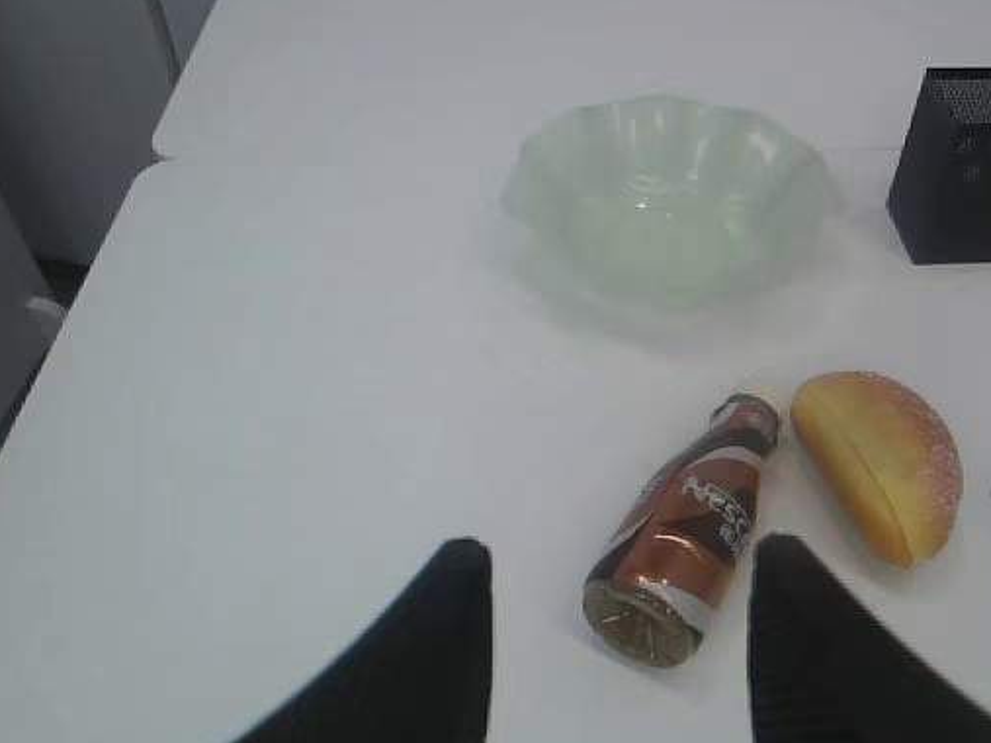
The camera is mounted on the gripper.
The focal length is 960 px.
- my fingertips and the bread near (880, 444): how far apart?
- 37.1 cm
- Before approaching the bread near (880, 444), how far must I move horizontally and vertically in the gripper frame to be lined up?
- right 12.9 cm / down 13.6 cm
